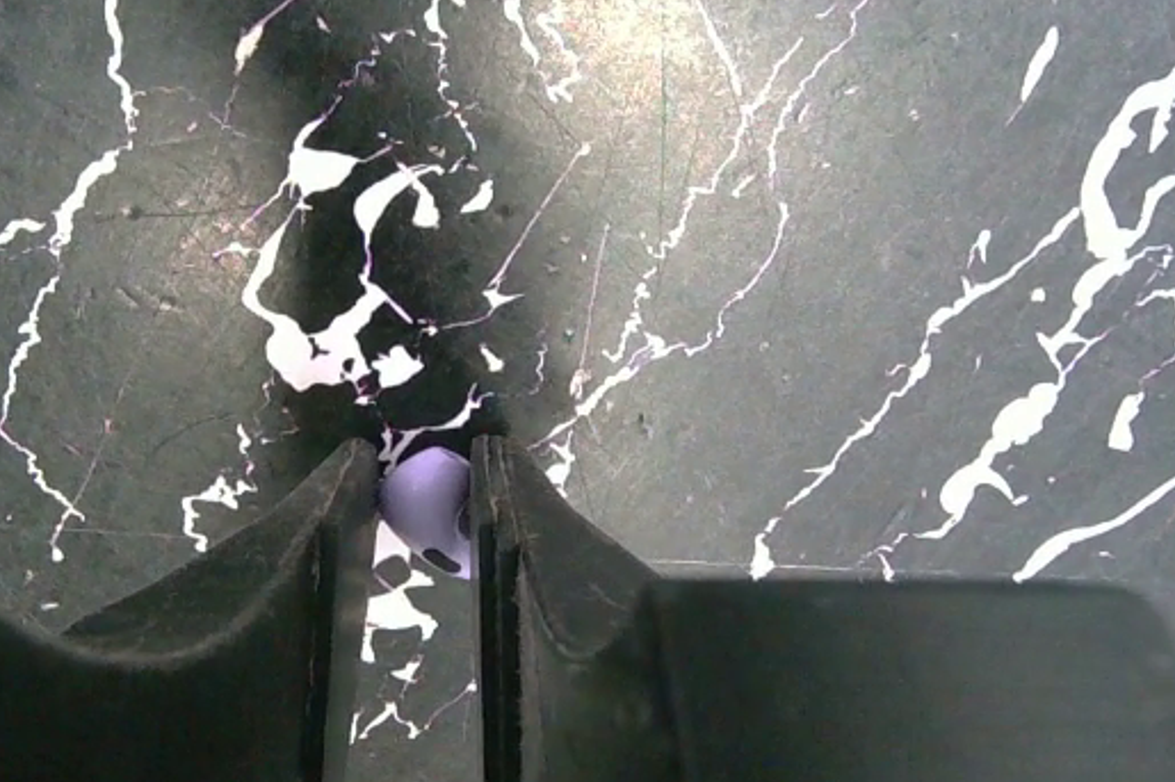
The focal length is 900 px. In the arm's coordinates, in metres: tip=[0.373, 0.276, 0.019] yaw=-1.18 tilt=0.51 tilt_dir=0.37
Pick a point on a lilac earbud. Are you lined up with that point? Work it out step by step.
Lilac earbud: at (420, 495)
Where the gripper would land: (422, 451)
Offset right in the picture ~ 0.000 m
Offset up in the picture ~ -0.006 m
Picture right, in the arm's axes = (cos(yaw), sin(yaw)) = (cos(-1.18), sin(-1.18)) = (0.381, -0.925)
Picture up, in the arm's axes = (-sin(yaw), cos(yaw)) = (0.925, 0.381)
Move = offset right * picture right + offset up * picture up = 0.000 * (0.381, -0.925) + (-0.006) * (0.925, 0.381) = (-0.006, -0.002) m
Target = tip + move = (0.373, 0.276) + (-0.006, -0.002) = (0.367, 0.274) m
Length of the move = sqrt((-0.006)**2 + (-0.002)**2) = 0.006 m
Lined up (within 0.02 m)? 0.006 < 0.02, so yes
